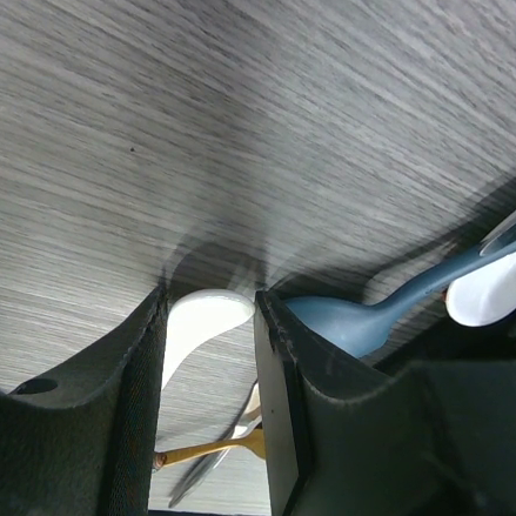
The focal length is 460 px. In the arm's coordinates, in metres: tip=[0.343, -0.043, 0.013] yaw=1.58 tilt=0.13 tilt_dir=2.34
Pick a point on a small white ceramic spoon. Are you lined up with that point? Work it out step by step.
Small white ceramic spoon: at (206, 313)
Spot straight below the gripper: (214, 295)
Gap right in the image: about -0.002 m
Gap up in the image: about -0.004 m
Image right, in the arm's axes = (cos(yaw), sin(yaw)) = (cos(1.58), sin(1.58)) = (-0.009, 1.000)
Image up, in the arm's axes = (-sin(yaw), cos(yaw)) = (-1.000, -0.009)
Move = gap right * image right + gap up * image up = -0.002 * (-0.009, 1.000) + (-0.004) * (-1.000, -0.009) = (0.004, -0.002) m
Goal = tip + move = (0.343, -0.043) + (0.004, -0.002) = (0.347, -0.045) m
Length of the move = sqrt(0.004^2 + (-0.002)^2) = 0.004 m
Lined up (within 0.02 m)? 0.004 < 0.02, so yes
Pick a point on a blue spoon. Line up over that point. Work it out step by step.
Blue spoon: at (357, 327)
Spot straight below the gripper: (214, 295)
Gap right in the image: about 0.045 m
Gap up in the image: about -0.004 m
Image right, in the arm's axes = (cos(yaw), sin(yaw)) = (cos(1.58), sin(1.58)) = (-0.009, 1.000)
Image up, in the arm's axes = (-sin(yaw), cos(yaw)) = (-1.000, -0.009)
Move = gap right * image right + gap up * image up = 0.045 * (-0.009, 1.000) + (-0.004) * (-1.000, -0.009) = (0.004, 0.045) m
Goal = tip + move = (0.343, -0.043) + (0.004, 0.045) = (0.347, 0.002) m
Length of the move = sqrt(0.004^2 + 0.045^2) = 0.045 m
Lined up before moving (within 0.02 m)? 0.045 >= 0.02, so no
